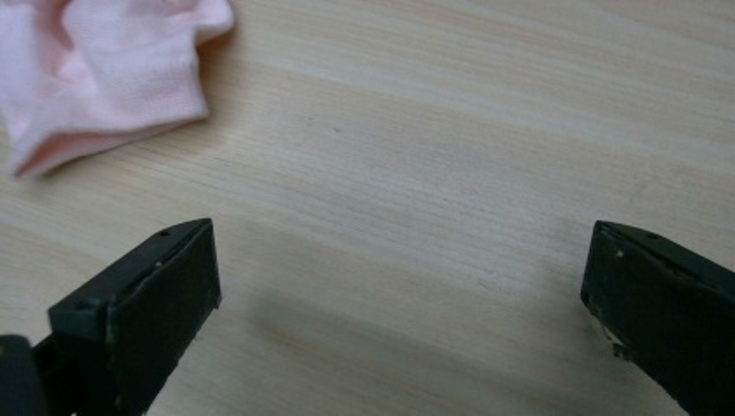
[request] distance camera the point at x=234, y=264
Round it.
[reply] 11 centimetres or so.
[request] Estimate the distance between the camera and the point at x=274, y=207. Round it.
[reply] Roughly 12 centimetres.
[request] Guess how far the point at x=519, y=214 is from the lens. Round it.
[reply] Estimated at 11 centimetres.
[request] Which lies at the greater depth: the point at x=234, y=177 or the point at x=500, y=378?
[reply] the point at x=234, y=177
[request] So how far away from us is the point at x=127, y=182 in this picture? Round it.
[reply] That's 13 centimetres.
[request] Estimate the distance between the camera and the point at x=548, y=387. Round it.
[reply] Close to 10 centimetres.
